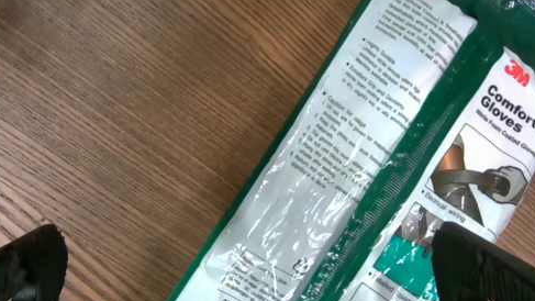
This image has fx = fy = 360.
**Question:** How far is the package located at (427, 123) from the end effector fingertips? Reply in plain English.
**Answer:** It measures 124 millimetres.

